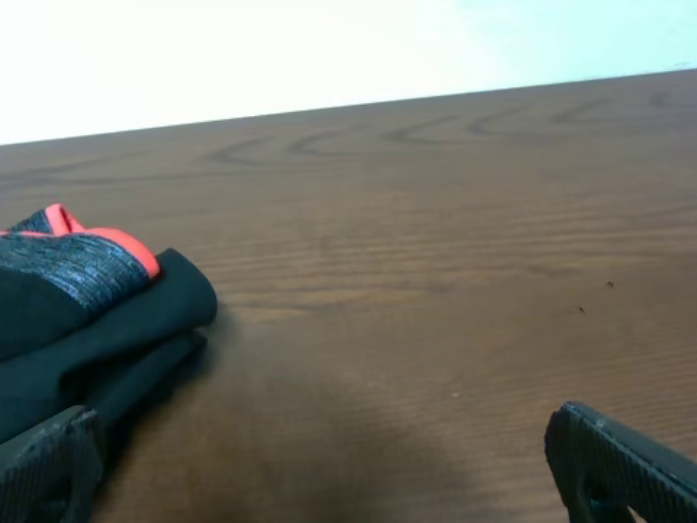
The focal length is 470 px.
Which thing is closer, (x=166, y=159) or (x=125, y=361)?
(x=125, y=361)

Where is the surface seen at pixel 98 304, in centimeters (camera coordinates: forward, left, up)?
(21.6, 11.8, -2.0)

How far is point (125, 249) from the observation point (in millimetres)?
231

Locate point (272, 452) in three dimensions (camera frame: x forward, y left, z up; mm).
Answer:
(250, 41, -102)

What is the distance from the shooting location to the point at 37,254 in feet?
0.730

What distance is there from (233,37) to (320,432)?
18.05 inches

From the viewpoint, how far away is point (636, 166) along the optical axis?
1.553ft

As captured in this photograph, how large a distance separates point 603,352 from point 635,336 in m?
0.029

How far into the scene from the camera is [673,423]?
10.27 inches

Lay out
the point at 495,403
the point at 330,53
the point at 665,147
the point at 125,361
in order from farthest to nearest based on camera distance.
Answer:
the point at 330,53, the point at 665,147, the point at 495,403, the point at 125,361

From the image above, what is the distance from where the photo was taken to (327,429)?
260 millimetres

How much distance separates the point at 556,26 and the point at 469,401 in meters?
0.531

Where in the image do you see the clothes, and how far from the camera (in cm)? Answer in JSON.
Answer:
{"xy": [5, 327], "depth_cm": 18.8}

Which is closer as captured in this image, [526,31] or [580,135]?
[580,135]

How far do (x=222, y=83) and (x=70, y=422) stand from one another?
1.792 feet

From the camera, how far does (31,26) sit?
0.484 meters

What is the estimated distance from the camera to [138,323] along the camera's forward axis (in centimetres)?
22.3

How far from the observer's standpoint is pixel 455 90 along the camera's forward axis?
62.6cm
